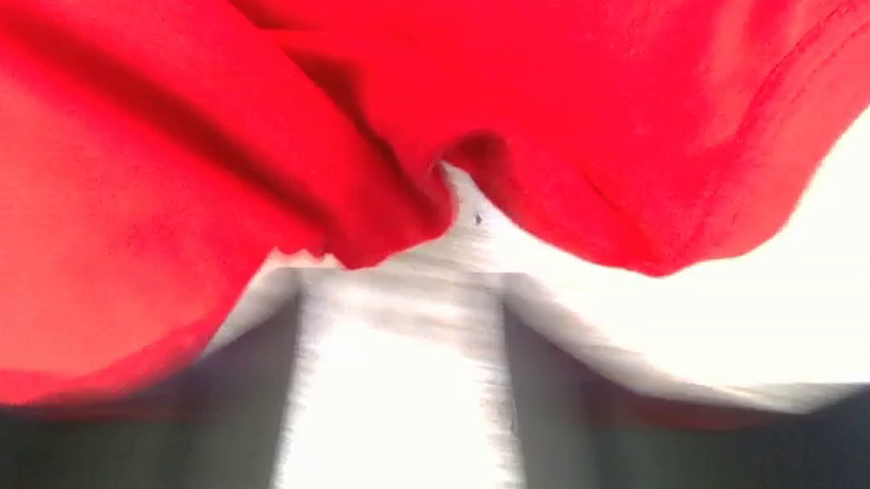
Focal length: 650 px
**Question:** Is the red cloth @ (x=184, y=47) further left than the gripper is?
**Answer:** Yep.

